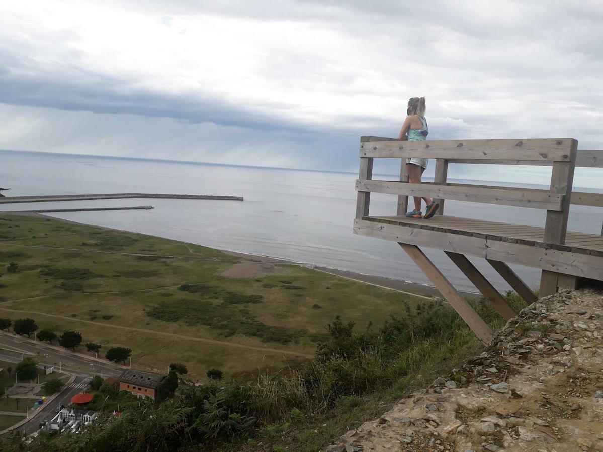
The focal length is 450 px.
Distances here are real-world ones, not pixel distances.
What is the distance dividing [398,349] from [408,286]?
41.1 metres

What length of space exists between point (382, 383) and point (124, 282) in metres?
44.3

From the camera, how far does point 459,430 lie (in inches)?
147

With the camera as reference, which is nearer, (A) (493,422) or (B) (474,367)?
(A) (493,422)

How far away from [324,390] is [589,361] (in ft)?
11.4

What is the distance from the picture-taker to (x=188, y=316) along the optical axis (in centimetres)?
3697

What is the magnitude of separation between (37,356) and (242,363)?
1328 centimetres

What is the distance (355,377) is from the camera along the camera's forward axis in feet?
22.3

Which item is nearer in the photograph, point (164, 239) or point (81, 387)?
point (81, 387)

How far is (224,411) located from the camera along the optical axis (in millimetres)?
6168

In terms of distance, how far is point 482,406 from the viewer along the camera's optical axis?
160 inches

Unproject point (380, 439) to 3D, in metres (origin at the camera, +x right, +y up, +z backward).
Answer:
(0.67, -1.79, -3.80)

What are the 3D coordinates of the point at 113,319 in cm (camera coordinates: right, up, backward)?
(-1483, -736, -3572)

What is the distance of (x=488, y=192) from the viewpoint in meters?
6.29

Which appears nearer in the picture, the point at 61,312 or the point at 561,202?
the point at 561,202

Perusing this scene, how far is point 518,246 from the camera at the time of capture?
5.84 m

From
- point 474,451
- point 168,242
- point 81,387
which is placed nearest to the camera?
point 474,451

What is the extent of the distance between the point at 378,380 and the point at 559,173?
3.79 meters

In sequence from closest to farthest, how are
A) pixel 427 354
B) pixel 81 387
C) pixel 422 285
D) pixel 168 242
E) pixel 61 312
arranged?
pixel 427 354 < pixel 81 387 < pixel 61 312 < pixel 422 285 < pixel 168 242

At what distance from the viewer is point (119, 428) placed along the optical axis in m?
6.02

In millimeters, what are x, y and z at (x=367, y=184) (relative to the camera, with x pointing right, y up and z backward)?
(1102, 703, -7578)

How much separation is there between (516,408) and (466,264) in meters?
3.18

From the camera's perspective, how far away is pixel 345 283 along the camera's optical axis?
48.0 m
